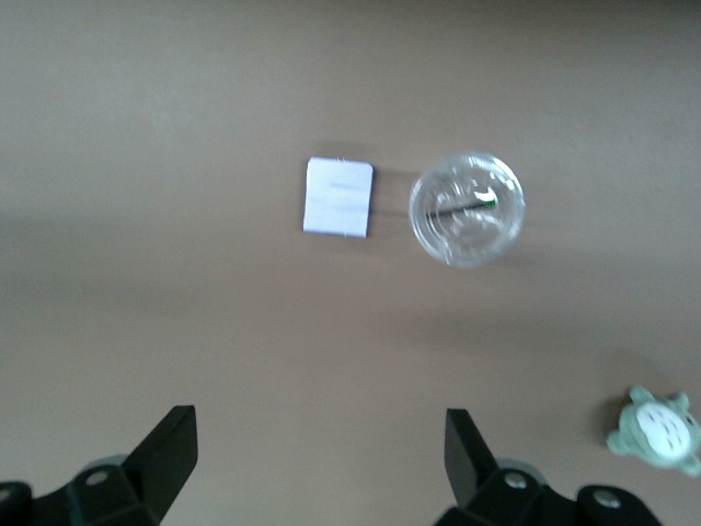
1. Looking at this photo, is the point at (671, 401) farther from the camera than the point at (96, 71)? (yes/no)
Yes
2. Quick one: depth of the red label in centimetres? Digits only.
Red label not visible
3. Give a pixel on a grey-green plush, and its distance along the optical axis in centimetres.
(657, 430), 50.5cm
